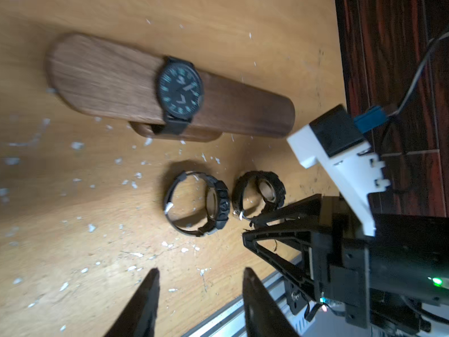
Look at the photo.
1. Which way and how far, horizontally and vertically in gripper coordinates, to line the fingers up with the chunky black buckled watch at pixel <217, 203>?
0.025 m to the right and 0.046 m down.
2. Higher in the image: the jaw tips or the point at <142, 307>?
The jaw tips.
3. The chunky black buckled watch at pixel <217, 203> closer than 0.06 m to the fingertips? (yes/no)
No.
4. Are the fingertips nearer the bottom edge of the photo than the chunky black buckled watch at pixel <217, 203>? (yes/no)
Yes.
